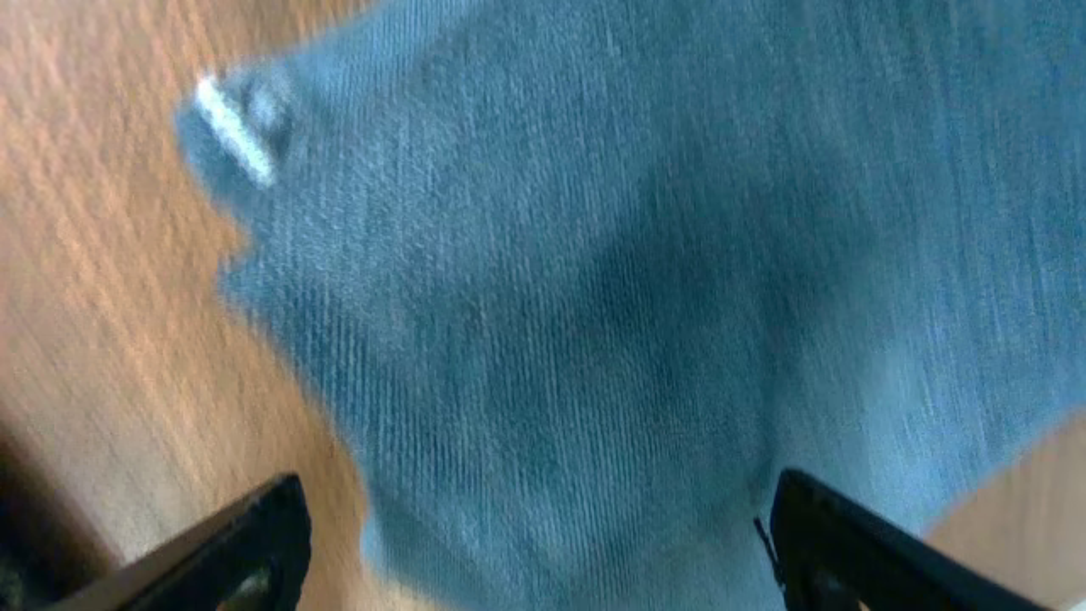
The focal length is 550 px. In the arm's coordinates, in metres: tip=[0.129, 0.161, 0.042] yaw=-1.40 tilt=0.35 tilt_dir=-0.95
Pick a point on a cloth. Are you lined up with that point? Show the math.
Cloth: at (666, 257)
Where the gripper would land: (480, 380)
Offset right in the picture ≈ 0.052 m
Offset up in the picture ≈ 0.030 m
Picture right, in the arm's axes = (cos(yaw), sin(yaw)) = (cos(-1.40), sin(-1.40)) = (0.170, -0.985)
Picture up, in the arm's axes = (-sin(yaw), cos(yaw)) = (0.985, 0.170)
Move = offset right × picture right + offset up × picture up = 0.052 × (0.170, -0.985) + 0.030 × (0.985, 0.170) = (0.038, -0.046) m
New position = tip + move = (0.129, 0.161) + (0.038, -0.046) = (0.167, 0.115) m
Length of the move = √(0.038² + (-0.046)²) = 0.060 m
Lined up (within 0.02 m)? 0.060 ≥ 0.02, so no
